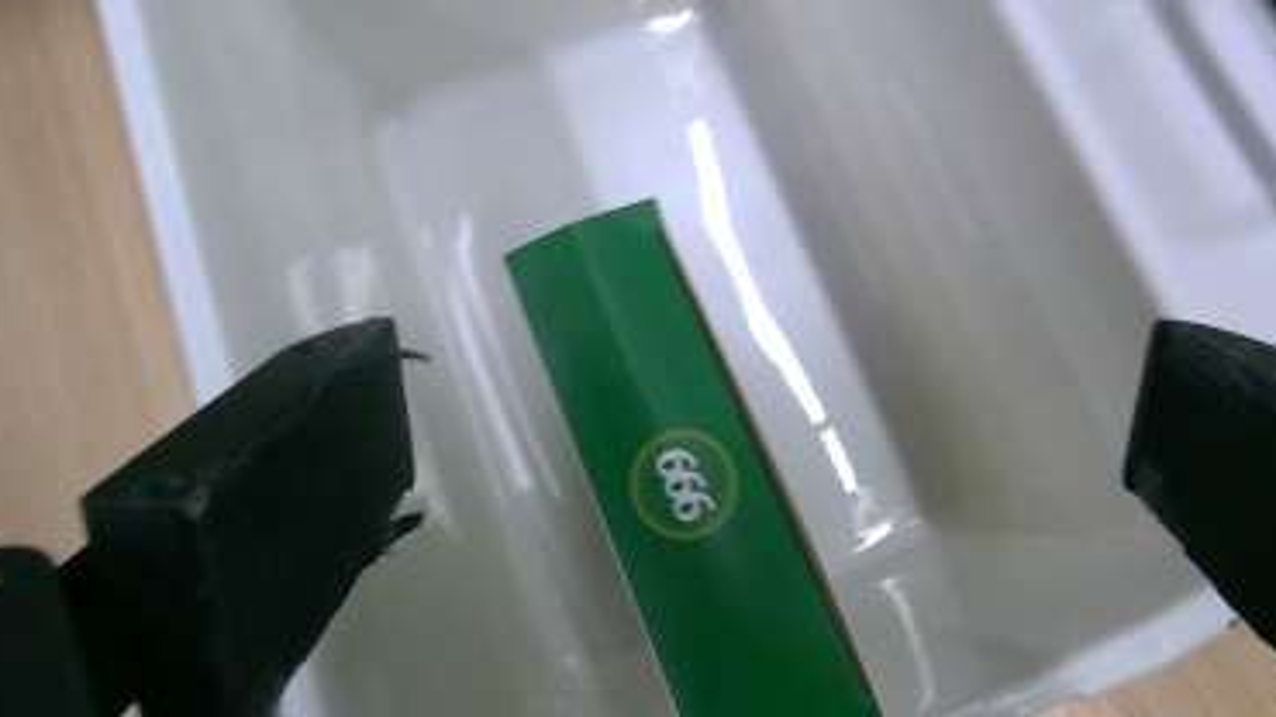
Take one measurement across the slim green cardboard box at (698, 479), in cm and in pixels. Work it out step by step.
Physical size ≈ 2.7 cm
Edges: (607, 519), (759, 453)
Size in the image = √((759 - 607)² + (519 - 453)²) = 166 px
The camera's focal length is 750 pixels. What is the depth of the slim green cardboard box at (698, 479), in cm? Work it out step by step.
Depth = focal length · physical size / size in the image = 750 · 2.7 / 166 = 12.2 cm
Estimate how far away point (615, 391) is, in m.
0.12
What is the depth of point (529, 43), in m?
0.28
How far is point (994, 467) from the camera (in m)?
0.26
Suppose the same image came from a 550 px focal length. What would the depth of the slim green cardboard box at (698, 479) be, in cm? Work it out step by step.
Depth = focal length · physical size / size in the image = 550 · 2.7 / 166 = 8.9 cm
